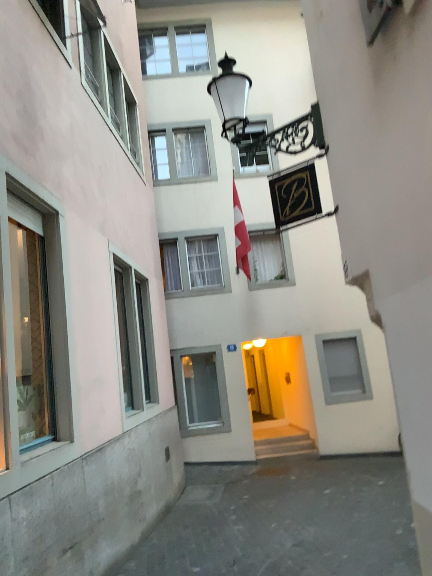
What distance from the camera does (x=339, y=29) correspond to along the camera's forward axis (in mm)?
3578

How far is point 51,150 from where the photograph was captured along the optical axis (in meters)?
4.39

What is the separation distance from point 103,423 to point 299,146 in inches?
132

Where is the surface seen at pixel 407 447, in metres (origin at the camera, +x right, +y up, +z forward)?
(1.20, -1.04, 2.98)

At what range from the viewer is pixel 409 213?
2658 millimetres

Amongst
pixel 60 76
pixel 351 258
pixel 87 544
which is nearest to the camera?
pixel 351 258

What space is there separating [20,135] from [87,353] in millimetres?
2102

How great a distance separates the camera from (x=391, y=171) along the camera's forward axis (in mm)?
2793

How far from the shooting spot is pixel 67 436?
13.6 ft

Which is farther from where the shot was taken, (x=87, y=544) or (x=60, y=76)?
(x=60, y=76)

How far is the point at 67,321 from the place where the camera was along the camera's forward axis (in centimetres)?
433

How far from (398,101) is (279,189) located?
6.90 feet

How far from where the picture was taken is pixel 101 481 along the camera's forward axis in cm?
451

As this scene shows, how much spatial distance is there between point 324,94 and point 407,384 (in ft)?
8.29

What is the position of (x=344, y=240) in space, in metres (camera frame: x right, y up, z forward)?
(1.00, 0.32, 3.70)

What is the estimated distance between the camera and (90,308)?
16.0 feet

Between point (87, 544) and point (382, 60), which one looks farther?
point (87, 544)

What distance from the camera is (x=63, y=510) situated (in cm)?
362

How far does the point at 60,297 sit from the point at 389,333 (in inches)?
110

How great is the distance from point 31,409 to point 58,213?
5.70ft

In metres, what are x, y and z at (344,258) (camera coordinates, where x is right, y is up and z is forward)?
(1.00, 0.18, 3.71)

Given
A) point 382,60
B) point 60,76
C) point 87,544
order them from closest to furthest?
point 382,60
point 87,544
point 60,76
